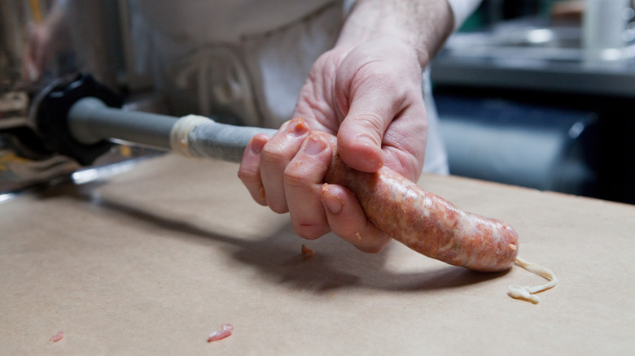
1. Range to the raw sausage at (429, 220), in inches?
Approximately 18.4 in
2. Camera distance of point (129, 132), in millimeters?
Approximately 623 mm
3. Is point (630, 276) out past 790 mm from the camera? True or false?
False
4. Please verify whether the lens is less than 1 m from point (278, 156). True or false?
True
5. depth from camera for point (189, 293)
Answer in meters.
Approximately 0.498 m
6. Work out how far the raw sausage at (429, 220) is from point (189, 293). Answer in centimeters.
Approximately 15.3 cm
